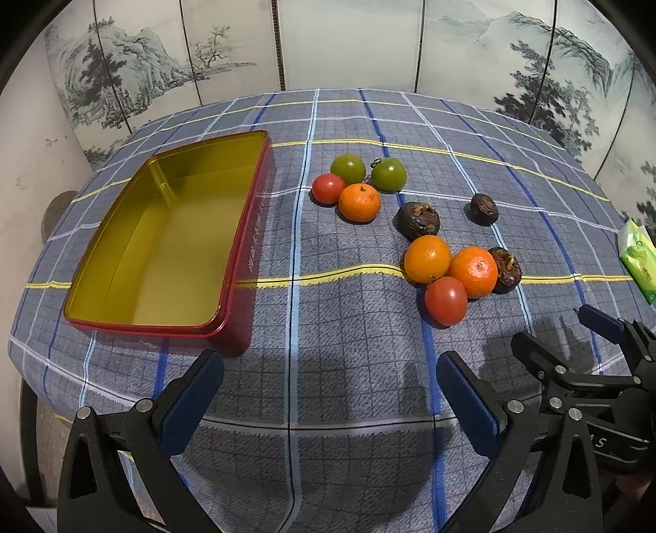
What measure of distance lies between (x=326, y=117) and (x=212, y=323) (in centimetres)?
39.4

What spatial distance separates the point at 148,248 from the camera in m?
0.219

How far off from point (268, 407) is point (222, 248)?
14.3 cm

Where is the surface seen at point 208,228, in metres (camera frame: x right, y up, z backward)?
(-0.120, 0.049, -0.229)

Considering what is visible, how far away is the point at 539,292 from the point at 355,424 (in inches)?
8.06

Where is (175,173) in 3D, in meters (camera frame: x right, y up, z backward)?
(-0.206, 0.139, -0.273)

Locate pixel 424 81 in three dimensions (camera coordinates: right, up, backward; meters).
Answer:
(0.356, 0.724, -0.674)

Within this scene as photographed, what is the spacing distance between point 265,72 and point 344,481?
3.562 feet

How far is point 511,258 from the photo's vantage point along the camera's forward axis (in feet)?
0.552

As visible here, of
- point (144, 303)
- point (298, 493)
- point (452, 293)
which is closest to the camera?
point (298, 493)

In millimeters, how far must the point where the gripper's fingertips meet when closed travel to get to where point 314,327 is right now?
43

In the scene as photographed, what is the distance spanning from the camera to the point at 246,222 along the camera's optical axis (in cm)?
17.0

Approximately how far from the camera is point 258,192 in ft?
0.663

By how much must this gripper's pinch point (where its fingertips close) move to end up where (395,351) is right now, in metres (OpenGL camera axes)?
(0.041, -0.010, -0.015)

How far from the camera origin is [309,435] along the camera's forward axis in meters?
0.130

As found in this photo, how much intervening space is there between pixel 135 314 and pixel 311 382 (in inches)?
6.65

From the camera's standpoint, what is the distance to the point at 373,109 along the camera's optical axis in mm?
400

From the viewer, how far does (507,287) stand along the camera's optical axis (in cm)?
16.9

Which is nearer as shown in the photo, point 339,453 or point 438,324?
point 339,453

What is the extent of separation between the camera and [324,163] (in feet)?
0.927

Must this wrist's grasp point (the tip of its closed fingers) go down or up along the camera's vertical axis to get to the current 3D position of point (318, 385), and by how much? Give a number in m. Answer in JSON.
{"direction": "down", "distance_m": 0.033}

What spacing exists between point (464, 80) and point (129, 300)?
1.106 m

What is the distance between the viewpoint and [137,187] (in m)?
0.230

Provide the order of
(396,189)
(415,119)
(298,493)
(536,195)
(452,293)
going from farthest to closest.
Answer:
(415,119) > (536,195) > (396,189) > (452,293) > (298,493)

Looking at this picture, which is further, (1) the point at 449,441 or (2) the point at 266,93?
(2) the point at 266,93

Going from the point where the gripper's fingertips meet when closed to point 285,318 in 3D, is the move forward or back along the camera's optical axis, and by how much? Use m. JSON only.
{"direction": "forward", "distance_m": 0.046}
